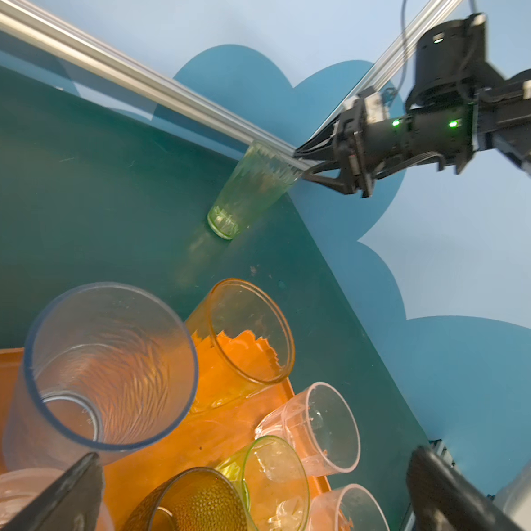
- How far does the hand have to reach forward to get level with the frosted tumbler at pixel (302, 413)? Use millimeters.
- It's 157 mm.
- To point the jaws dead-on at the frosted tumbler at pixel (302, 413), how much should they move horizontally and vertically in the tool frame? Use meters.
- The gripper should go 0.050 m to the right and 0.152 m down.
